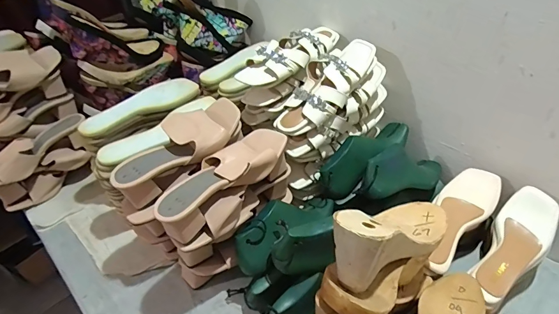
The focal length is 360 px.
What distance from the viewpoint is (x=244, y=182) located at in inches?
21.00

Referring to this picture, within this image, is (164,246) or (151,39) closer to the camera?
(164,246)

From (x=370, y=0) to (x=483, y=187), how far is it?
0.414 meters

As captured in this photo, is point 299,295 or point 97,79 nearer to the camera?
point 299,295

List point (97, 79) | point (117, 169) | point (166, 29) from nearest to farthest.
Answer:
1. point (117, 169)
2. point (97, 79)
3. point (166, 29)

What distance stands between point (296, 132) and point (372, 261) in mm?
329

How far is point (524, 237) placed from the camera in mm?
580

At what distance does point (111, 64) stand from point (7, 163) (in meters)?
0.302

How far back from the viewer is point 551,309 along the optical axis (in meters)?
0.610

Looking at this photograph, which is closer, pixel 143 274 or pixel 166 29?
pixel 143 274

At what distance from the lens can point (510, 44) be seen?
1.821 ft

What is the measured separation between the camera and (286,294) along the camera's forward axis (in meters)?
0.573

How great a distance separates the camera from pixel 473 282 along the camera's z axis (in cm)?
52.6

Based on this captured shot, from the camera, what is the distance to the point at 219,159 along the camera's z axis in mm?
571

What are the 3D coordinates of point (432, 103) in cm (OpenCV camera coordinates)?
(30.4, -10.6, 70.9)

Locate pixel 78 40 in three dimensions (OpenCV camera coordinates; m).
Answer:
(-0.399, -0.232, 0.708)

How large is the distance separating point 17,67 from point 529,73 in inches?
37.35

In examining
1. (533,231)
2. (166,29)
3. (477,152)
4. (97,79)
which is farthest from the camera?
(166,29)

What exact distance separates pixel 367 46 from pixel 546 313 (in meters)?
0.562

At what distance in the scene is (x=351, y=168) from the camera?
685 millimetres

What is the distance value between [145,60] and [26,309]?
109.8cm

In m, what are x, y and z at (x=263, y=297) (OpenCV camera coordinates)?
(-0.026, 0.227, 0.577)

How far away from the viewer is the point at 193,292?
643mm
